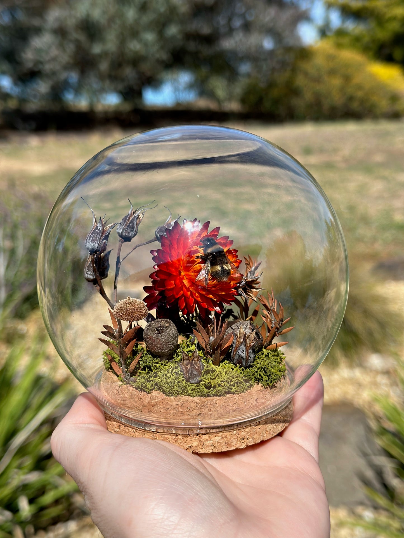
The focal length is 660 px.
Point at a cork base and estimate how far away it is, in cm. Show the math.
Position in the image: (215, 437)
Edge pixels: (110, 431), (286, 426)
Span in pixels = √((286 − 110)² + (431 − 426)²) = 176 px
Actual span ≈ 6.9 cm
Distance = focal length × actual span ÷ span in pixels = 660 × 6.9 ÷ 176 = 25.9 cm
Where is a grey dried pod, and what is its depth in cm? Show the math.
Position in the image: (98, 234)
Edge pixels: (84, 199), (98, 254)
Span in pixels = √((98 − 84)² + (254 − 199)²) = 57 px
Actual span ≈ 2.2 cm
Distance = focal length × actual span ÷ span in pixels = 660 × 2.2 ÷ 57 = 25.5 cm
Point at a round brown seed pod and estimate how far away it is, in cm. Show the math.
Position in the image: (161, 338)
Edge pixels: (156, 319), (167, 358)
Span in pixels = √((167 − 156)² + (358 − 319)²) = 41 px
Actual span ≈ 1.5 cm
Distance = focal length × actual span ÷ span in pixels = 660 × 1.5 ÷ 41 = 24.1 cm
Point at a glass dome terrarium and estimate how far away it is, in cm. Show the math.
Position in the image: (193, 279)
Edge pixels: (165, 431), (221, 128)
Span in pixels = √((221 − 165)² + (431 − 128)²) = 308 px
Actual span ≈ 12.3 cm
Distance = focal length × actual span ÷ span in pixels = 660 × 12.3 ÷ 308 = 26.4 cm
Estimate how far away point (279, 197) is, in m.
0.26
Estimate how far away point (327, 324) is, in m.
0.28
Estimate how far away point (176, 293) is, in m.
0.25
